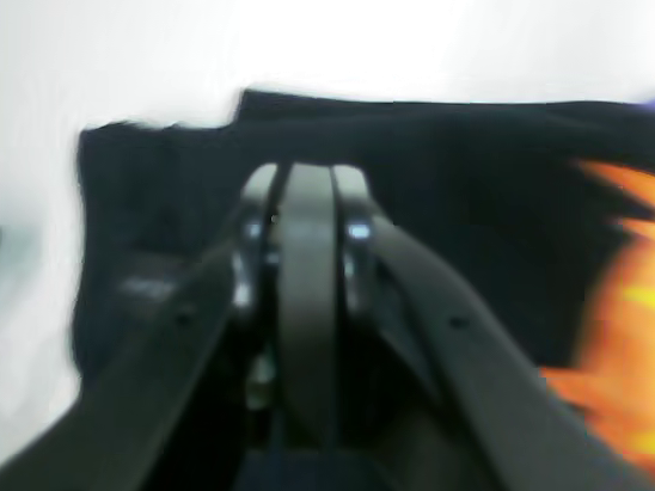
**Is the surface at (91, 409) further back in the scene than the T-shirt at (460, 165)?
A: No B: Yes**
A

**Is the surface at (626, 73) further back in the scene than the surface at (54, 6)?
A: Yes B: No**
B

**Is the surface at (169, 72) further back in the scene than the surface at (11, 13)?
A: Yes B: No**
B

